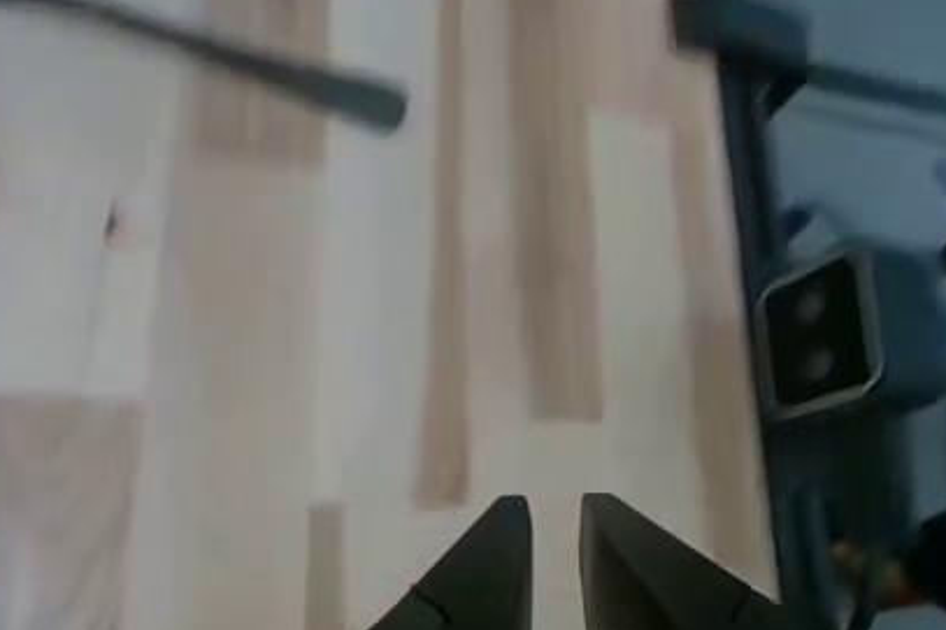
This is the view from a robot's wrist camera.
claw tip to the dark-handled utensil at pixel [354, 96] distance (mm)	179
